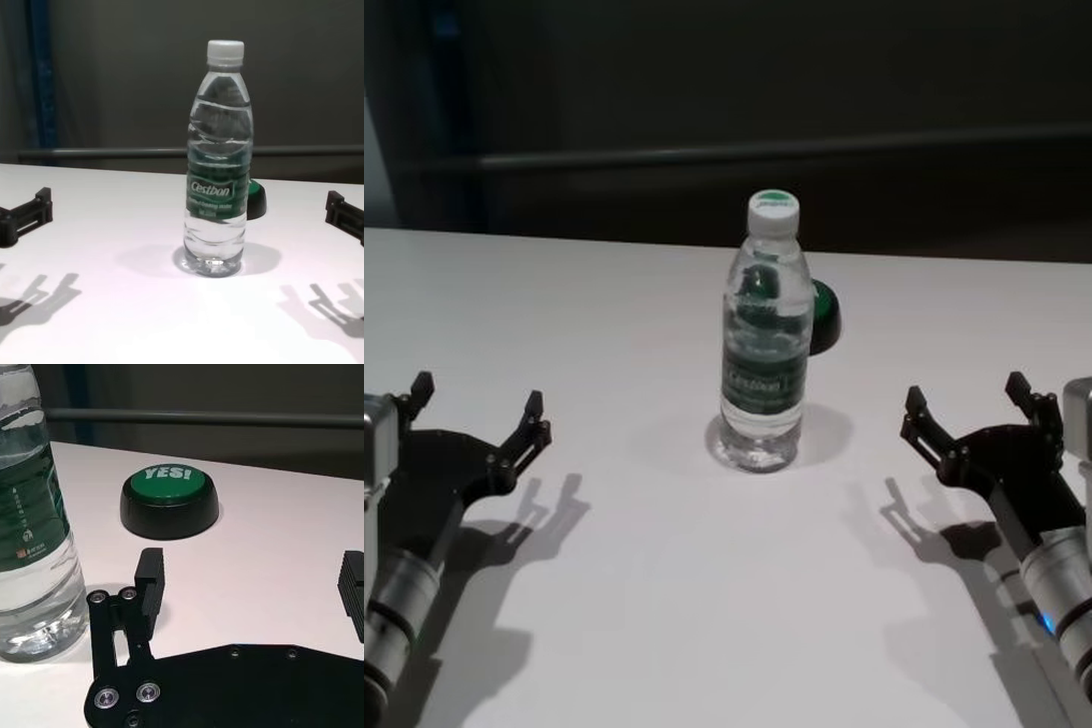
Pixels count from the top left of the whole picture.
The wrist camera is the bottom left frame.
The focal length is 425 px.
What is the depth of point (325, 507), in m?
0.392
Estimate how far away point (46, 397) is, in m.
0.895
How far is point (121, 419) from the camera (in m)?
0.795
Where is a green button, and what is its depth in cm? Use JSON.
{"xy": [170, 501], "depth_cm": 34.0}
